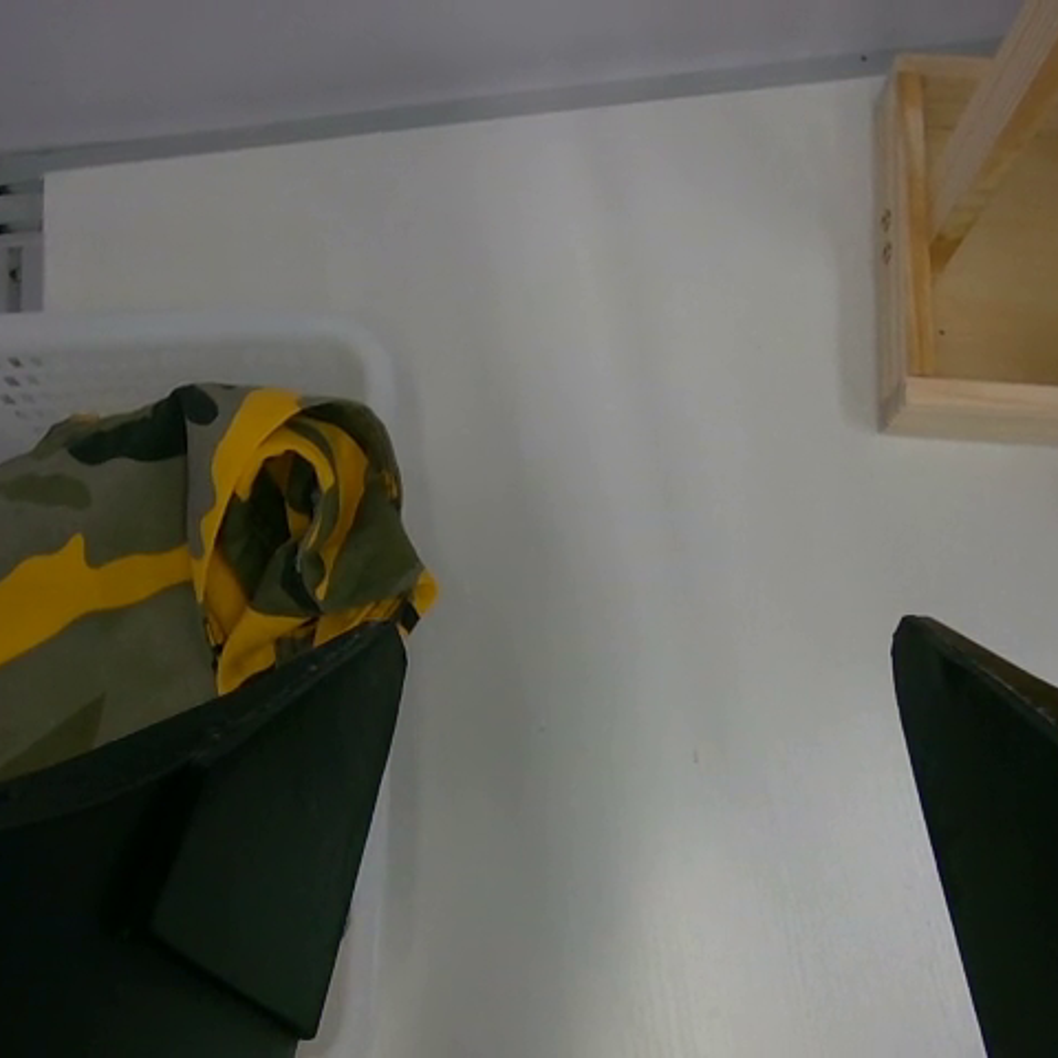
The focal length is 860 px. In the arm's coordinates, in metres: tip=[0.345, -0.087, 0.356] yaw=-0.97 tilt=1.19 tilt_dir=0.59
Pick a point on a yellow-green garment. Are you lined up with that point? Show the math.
Yellow-green garment: at (179, 545)
Where the gripper would land, going straight down: (627, 759)
Error right in the image ≈ -0.209 m
Error up in the image ≈ 0.088 m
Image right, in the arm's axes = (cos(yaw), sin(yaw)) = (cos(-0.97), sin(-0.97)) = (0.565, -0.825)
Image up, in the arm's axes = (-sin(yaw), cos(yaw)) = (0.825, 0.565)
Move = error right × image right + error up × image up = -0.209 × (0.565, -0.825) + 0.088 × (0.825, 0.565) = (-0.045, 0.222) m
Target = tip + move = (0.345, -0.087) + (-0.045, 0.222) = (0.300, 0.135) m
Length of the move = √((-0.045)² + 0.222²) = 0.227 m
Lined up (within 0.02 m)? 0.227 ≥ 0.02, so no
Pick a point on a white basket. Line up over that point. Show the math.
White basket: at (7, 375)
Where the gripper would land, going straight down: (627, 759)
Error right in the image ≈ -0.313 m
Error up in the image ≈ 0.177 m
Image right, in the arm's axes = (cos(yaw), sin(yaw)) = (cos(-0.97), sin(-0.97)) = (0.565, -0.825)
Image up, in the arm's axes = (-sin(yaw), cos(yaw)) = (0.825, 0.565)
Move = error right × image right + error up × image up = -0.313 × (0.565, -0.825) + 0.177 × (0.825, 0.565) = (-0.031, 0.358) m
Target = tip + move = (0.345, -0.087) + (-0.031, 0.358) = (0.314, 0.271) m
Length of the move = √((-0.031)² + 0.358²) = 0.359 m
Already lined up (within 0.02 m)? 0.359 ≥ 0.02, so no
